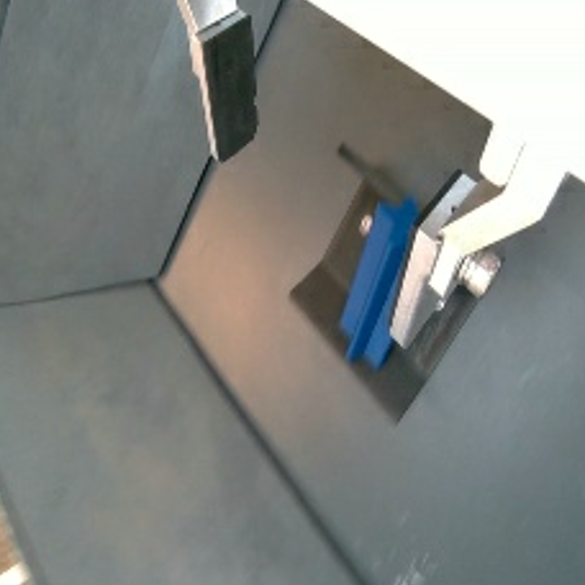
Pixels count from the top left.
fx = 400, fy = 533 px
**From where this photo was taken, how far away is the surface at (x=465, y=440)? (in cm) Format: JSON**
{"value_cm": 31.7}

**Farther one, the surface at (x=576, y=573) or the surface at (x=6, y=47)? Format: JSON**
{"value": "surface at (x=6, y=47)"}

**What's the distance between the surface at (x=465, y=440) and the surface at (x=239, y=583)? (in cm) Format: JSON**
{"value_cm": 21.3}

**Which is closer to the camera if you compare the surface at (x=239, y=583) and the surface at (x=560, y=319)? Format: JSON**
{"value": "surface at (x=560, y=319)"}

**What depth does the camera see the surface at (x=355, y=398) at? (in cm) Format: JSON**
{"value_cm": 36.0}

